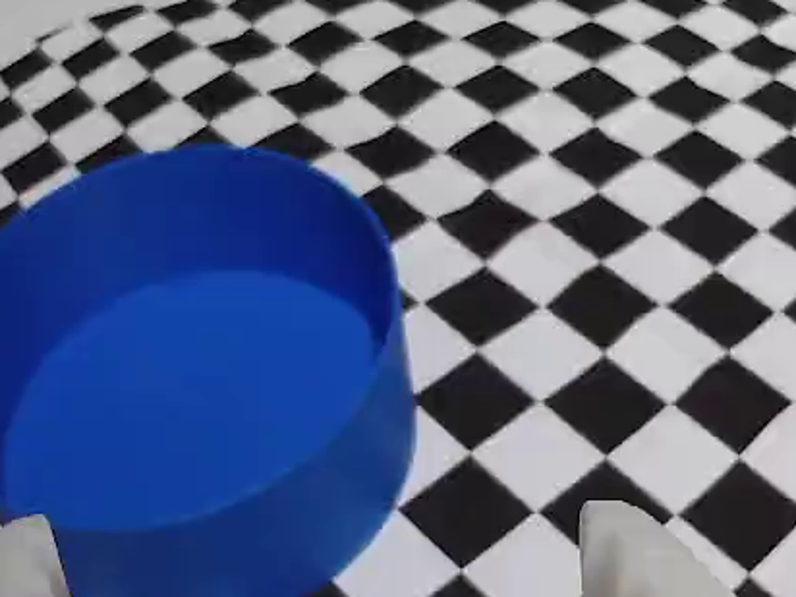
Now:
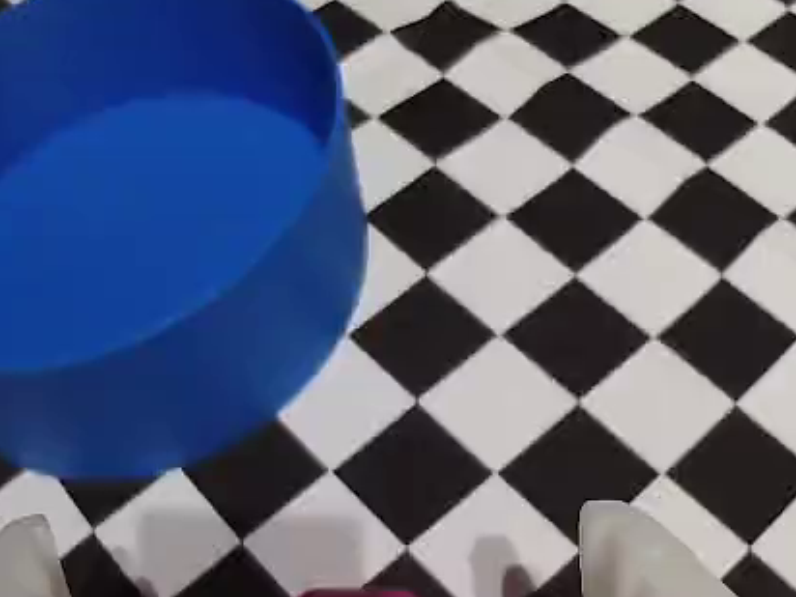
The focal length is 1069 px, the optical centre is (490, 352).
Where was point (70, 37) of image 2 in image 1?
[135, 210]
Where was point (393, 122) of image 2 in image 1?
[438, 308]
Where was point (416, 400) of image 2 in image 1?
[460, 570]
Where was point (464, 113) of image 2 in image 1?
[504, 301]
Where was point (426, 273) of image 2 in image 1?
[469, 453]
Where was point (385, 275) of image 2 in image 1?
[431, 453]
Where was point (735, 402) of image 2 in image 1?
[748, 573]
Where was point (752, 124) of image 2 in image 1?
[770, 313]
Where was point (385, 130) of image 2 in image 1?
[431, 315]
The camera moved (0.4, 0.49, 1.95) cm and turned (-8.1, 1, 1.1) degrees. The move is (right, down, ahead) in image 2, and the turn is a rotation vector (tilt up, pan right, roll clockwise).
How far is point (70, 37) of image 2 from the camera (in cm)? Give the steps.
In image 1: (135, 210)
Lens distortion: too large to triangulate
Estimated depth ~ 20.8 cm
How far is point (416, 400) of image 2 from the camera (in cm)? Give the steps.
In image 1: (460, 570)
Lens distortion: small
Corrected for the turn = (460, 570) rotated by (8.1, -1, -1.1) degrees = (445, 417)
Parallax in x = 445 - 416 = 29 px
Pixels from centre = 445 - 490 = -45 px
Depth = (focal length * move right - pixels from centre * move ahead) / parallax = (1069 * 0.4 - (-45) * 1.95) / 29 = (427.6 - (-87.75)) / 29 = 515.35 / 29 = 17.8 cm
